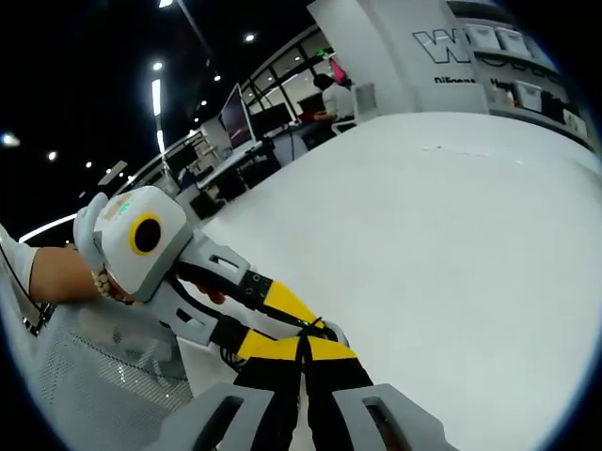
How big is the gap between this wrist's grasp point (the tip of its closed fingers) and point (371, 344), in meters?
0.051

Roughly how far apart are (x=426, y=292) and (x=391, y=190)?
18.8 cm

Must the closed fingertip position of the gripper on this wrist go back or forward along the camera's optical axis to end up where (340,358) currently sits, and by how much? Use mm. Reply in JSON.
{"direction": "back", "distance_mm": 50}

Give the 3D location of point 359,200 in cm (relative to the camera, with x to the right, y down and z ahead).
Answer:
(8.6, -6.0, 29.4)

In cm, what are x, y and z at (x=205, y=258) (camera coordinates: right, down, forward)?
(-7.8, 1.5, 14.4)

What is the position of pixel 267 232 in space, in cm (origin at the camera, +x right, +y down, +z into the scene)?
(-6.2, -1.2, 33.6)

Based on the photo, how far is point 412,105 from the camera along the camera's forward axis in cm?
154.0

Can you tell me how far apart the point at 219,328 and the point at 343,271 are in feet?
0.434

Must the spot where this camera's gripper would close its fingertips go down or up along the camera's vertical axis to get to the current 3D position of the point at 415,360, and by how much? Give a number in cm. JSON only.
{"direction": "down", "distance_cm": 2.4}

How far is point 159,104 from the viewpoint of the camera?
2202mm

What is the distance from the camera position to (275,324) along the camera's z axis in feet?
0.598

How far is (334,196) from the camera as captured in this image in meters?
0.337

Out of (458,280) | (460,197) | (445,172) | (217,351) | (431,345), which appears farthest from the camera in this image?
(445,172)

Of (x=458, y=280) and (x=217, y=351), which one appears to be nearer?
(x=458, y=280)

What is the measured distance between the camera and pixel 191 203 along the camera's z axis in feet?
10.853

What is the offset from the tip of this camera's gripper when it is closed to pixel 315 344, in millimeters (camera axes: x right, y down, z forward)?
(2, -9, -35)

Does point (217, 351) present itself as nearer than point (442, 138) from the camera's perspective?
Yes

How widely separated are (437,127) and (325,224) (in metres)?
0.546

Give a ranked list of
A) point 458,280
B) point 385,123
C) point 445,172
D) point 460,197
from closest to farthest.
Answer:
point 458,280 → point 460,197 → point 445,172 → point 385,123

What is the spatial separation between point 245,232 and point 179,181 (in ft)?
12.664

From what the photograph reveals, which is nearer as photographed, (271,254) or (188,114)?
(271,254)

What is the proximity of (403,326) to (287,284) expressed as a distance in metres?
0.132

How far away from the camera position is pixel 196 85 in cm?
268.2

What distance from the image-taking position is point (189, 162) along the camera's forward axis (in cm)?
302.6

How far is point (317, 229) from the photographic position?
0.280 metres

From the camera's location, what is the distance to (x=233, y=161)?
0.610 m

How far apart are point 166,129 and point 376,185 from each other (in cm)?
539.3
